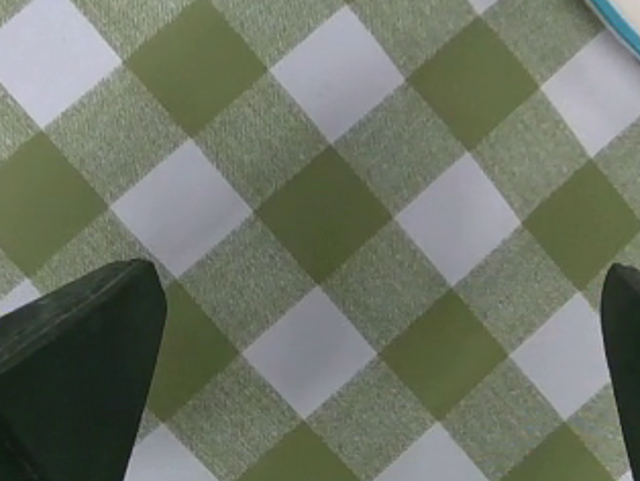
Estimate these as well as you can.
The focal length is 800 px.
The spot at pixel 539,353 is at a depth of 207 mm.
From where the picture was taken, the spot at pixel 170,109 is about 194 mm away.
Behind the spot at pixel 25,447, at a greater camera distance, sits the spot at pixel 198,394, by 99 mm.
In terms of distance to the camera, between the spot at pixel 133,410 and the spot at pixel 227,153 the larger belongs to the spot at pixel 227,153.
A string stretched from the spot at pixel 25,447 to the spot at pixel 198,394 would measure 100 mm.
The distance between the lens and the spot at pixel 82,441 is 120 mm.
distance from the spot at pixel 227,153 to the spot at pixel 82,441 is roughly 91 mm
